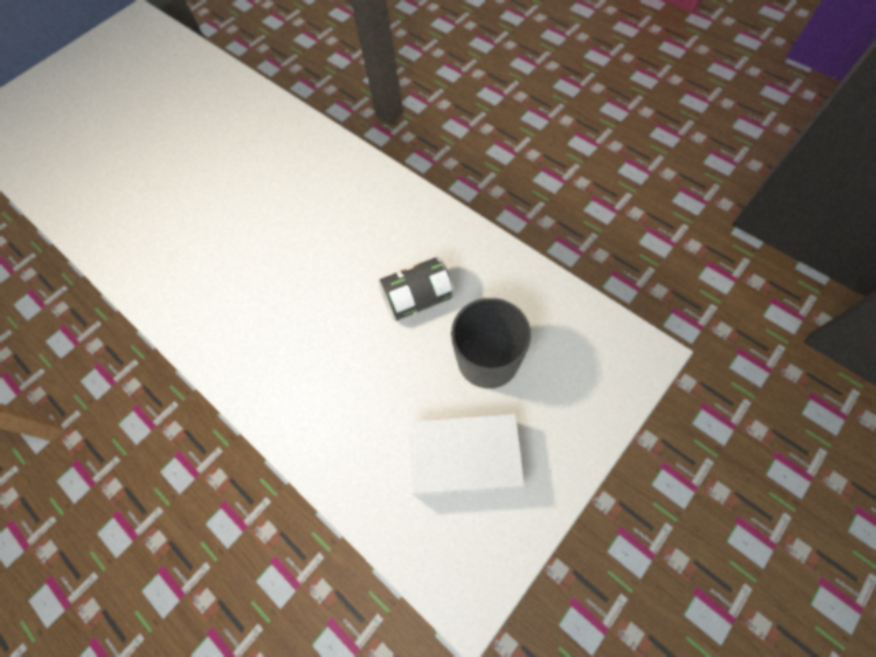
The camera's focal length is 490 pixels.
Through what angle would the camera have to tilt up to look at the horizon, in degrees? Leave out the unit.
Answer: 66
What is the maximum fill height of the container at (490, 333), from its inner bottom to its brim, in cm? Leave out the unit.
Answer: 9.8
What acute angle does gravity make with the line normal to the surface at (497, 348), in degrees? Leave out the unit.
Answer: 0
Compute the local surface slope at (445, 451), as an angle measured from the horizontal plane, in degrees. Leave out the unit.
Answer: 0
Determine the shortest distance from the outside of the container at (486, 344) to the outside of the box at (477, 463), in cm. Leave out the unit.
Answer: 5.0
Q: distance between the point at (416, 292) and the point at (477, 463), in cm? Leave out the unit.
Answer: 27.2
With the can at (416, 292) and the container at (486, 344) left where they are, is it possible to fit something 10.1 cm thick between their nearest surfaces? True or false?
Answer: false
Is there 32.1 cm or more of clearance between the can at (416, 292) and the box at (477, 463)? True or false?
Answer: false
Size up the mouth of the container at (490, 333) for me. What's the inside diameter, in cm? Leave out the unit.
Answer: 10.4
